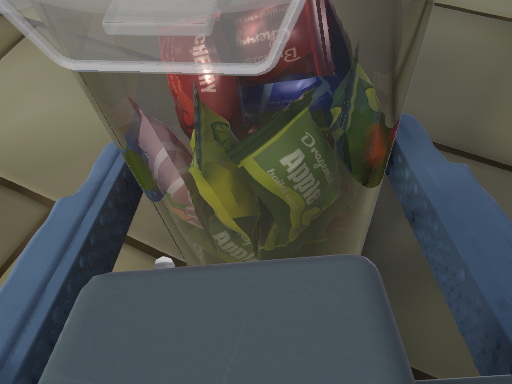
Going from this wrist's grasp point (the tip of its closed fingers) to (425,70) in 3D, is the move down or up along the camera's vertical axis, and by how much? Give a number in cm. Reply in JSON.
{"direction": "up", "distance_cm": 4.6}

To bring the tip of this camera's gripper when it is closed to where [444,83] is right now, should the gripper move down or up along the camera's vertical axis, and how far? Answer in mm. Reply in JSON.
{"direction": "up", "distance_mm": 38}

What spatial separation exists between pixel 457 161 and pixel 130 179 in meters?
0.140

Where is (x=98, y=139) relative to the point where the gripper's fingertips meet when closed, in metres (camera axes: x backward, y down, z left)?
(-0.071, -0.011, 0.078)

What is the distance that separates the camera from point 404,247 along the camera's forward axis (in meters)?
0.192

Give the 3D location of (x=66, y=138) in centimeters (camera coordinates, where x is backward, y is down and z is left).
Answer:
(-24.1, -2.6, 9.3)

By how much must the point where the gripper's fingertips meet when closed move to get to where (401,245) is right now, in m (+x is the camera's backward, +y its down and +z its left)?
(-0.025, 0.036, -0.056)

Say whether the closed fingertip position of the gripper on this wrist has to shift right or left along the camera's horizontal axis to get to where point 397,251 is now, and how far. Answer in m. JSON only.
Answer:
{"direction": "right", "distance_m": 0.054}

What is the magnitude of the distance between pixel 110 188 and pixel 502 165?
0.537 ft

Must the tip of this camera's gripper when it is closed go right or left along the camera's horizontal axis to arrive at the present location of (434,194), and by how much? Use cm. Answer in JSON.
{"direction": "right", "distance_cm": 4.1}

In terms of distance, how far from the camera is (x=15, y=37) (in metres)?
0.291

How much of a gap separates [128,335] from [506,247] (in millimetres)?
81

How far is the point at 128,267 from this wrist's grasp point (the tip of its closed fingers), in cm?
7.6

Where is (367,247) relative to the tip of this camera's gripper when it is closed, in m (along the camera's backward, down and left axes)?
(-0.025, 0.037, -0.043)

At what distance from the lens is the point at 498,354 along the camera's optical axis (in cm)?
8.3

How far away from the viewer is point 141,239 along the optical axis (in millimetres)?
205

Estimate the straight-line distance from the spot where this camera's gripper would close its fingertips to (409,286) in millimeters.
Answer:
76

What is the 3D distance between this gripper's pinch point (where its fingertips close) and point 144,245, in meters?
0.070

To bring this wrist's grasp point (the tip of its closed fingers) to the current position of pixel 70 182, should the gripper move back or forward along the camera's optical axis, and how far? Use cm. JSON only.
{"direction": "forward", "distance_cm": 5.7}

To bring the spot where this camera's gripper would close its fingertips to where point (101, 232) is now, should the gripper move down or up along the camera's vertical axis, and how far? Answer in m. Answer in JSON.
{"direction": "down", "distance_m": 0.025}
